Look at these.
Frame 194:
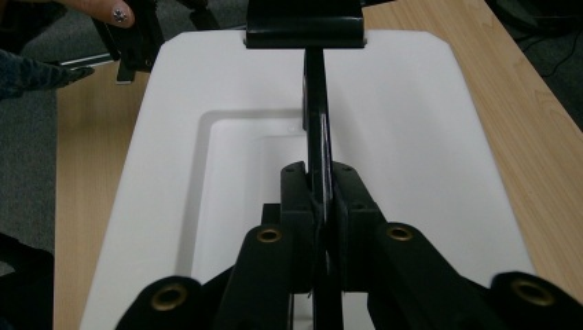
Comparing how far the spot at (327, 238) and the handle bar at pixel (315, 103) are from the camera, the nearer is the spot at (327, 238).
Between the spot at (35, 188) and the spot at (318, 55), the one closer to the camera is the spot at (318, 55).
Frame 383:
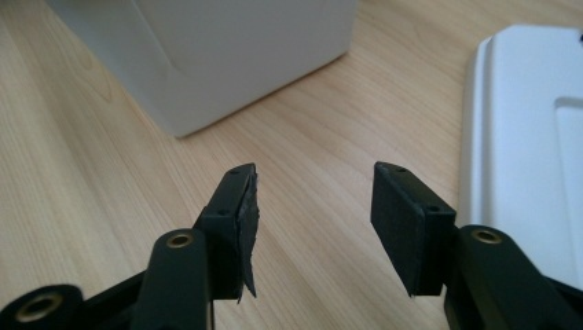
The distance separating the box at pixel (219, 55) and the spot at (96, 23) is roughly 60 mm.
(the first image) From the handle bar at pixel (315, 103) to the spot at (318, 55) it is 29 mm.
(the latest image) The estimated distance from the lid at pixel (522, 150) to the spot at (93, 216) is 258 mm.
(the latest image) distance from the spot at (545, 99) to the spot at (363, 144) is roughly 106 mm
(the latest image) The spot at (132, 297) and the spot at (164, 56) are 124 mm apart.
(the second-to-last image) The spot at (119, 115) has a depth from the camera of 363 mm.
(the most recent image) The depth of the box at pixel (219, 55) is 169 mm.
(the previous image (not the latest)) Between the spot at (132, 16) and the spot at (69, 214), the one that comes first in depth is the spot at (132, 16).
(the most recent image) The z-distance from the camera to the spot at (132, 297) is 65 mm.
